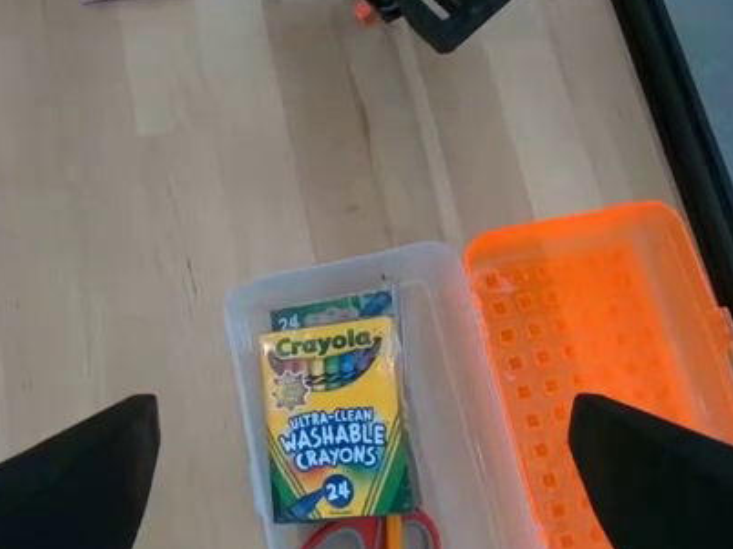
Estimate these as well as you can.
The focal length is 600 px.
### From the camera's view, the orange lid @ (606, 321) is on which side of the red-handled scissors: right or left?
Right

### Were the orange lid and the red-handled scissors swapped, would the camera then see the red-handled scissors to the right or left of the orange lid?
Right

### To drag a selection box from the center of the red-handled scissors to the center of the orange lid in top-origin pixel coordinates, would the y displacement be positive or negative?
Negative

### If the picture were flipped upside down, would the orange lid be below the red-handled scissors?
Yes

